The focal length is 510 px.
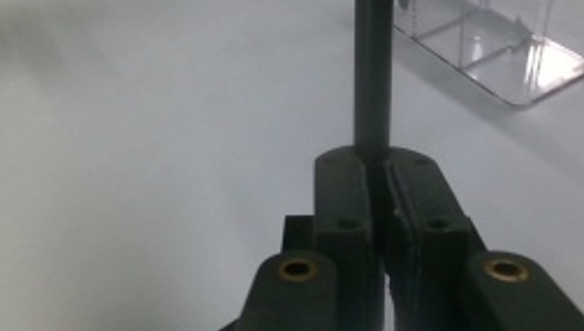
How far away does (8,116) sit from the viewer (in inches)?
12.55

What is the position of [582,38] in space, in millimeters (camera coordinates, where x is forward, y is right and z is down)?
(224, 135, -59)

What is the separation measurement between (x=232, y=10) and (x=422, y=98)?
0.567 feet

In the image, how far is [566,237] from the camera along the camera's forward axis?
0.184 metres

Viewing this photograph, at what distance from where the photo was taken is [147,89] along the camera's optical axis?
312 mm

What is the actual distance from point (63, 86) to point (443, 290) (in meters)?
0.316

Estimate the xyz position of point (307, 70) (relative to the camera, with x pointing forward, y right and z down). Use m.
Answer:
(0.294, 0.009, -0.055)

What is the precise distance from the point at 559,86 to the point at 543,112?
0.018 m

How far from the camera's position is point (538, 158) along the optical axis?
0.699 feet

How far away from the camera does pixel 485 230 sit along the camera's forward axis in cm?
19.4

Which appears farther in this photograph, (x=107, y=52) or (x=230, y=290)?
(x=107, y=52)

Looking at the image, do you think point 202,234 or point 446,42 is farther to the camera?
point 446,42

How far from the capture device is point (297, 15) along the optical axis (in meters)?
0.343

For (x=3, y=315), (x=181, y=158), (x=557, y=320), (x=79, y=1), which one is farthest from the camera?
(x=79, y=1)

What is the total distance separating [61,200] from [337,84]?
0.153 meters

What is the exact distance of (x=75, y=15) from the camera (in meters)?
0.408

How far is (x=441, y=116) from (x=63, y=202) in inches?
7.47

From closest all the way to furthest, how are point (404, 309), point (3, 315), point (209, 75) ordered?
point (404, 309), point (3, 315), point (209, 75)

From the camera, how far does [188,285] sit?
0.669ft

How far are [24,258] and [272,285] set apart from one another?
20.5 cm

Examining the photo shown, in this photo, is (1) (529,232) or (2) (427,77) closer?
(1) (529,232)

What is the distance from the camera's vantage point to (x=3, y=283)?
0.225 metres

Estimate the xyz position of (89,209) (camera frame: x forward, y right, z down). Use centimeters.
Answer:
(24.6, -9.6, 2.1)
